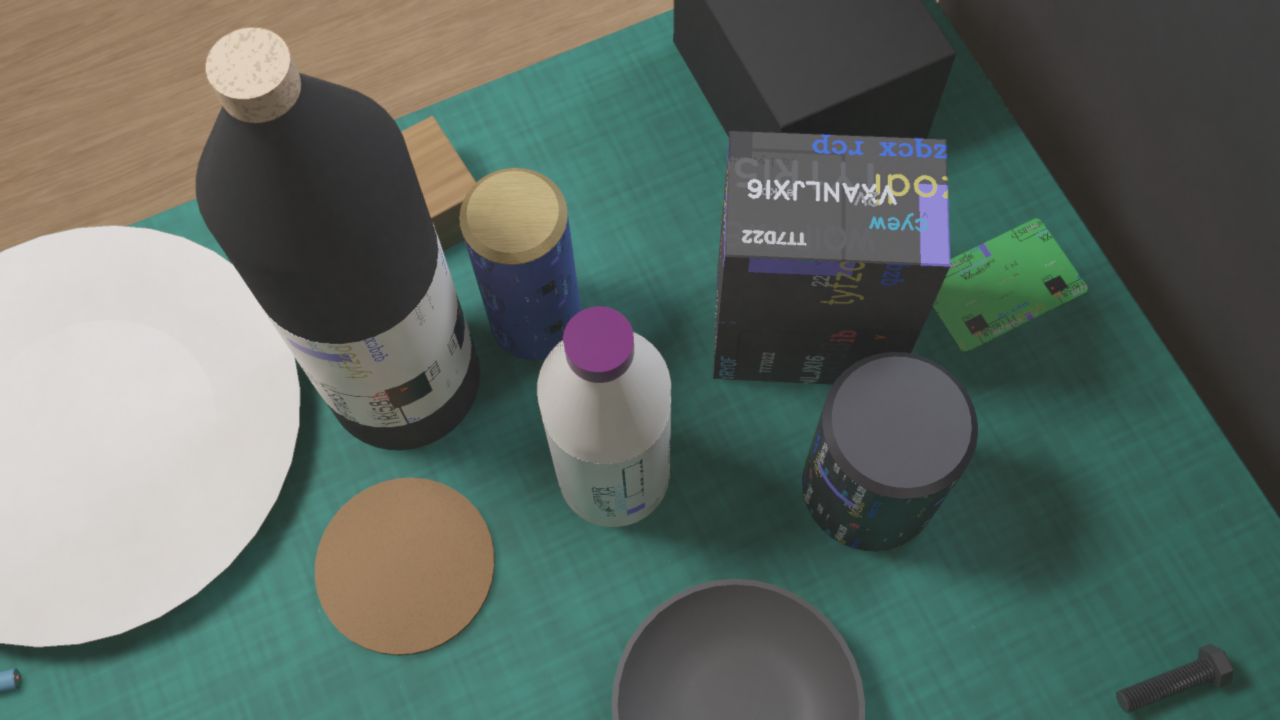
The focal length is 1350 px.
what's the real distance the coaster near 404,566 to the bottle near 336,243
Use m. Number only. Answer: 0.247
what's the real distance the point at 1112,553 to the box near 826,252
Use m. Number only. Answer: 0.251
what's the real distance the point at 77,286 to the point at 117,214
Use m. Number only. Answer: 1.146
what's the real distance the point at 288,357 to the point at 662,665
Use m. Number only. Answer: 0.267
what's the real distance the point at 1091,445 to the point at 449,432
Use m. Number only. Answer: 0.358
